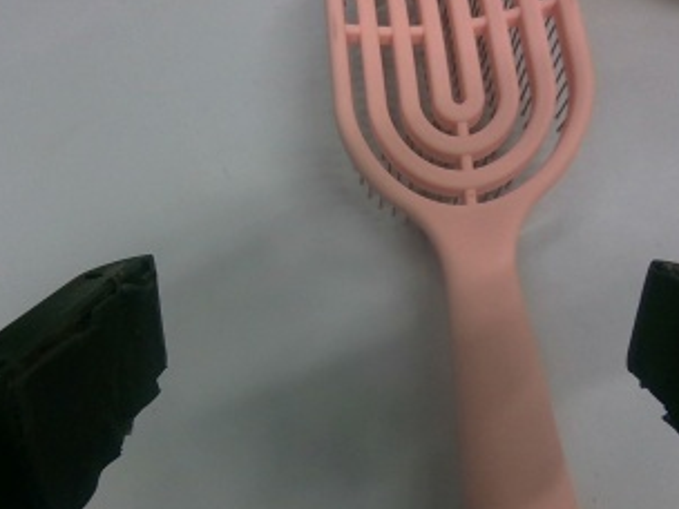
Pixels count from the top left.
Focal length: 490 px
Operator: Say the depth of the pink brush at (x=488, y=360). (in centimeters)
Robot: Its depth is about 12.4 cm.
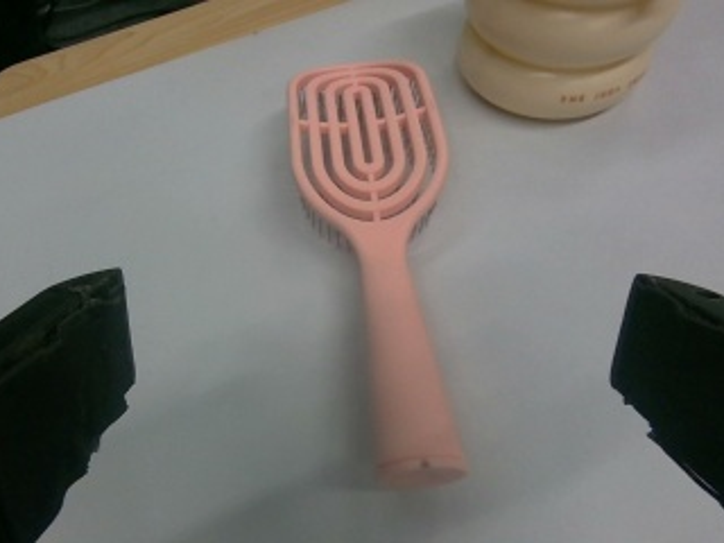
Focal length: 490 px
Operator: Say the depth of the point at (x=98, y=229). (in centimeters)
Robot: Its depth is about 25.3 cm.
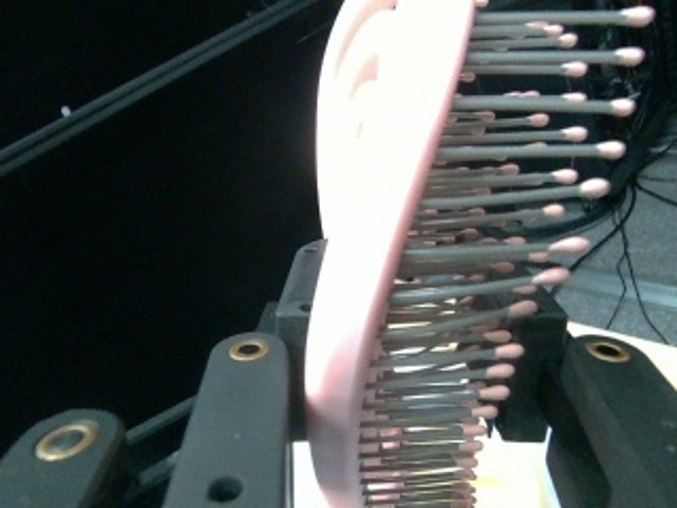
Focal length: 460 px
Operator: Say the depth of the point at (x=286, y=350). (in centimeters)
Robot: Its depth is about 7.4 cm.
